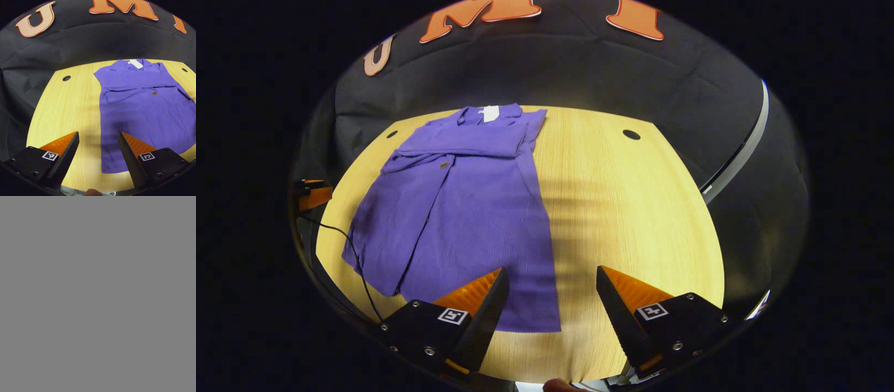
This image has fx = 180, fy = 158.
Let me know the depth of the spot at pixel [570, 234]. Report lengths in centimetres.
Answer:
23 centimeters.
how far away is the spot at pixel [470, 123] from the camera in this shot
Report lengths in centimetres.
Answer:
41 centimeters.
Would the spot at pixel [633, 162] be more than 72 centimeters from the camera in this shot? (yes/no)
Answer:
No.
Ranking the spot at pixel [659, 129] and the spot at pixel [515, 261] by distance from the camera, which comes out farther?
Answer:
The spot at pixel [659, 129].
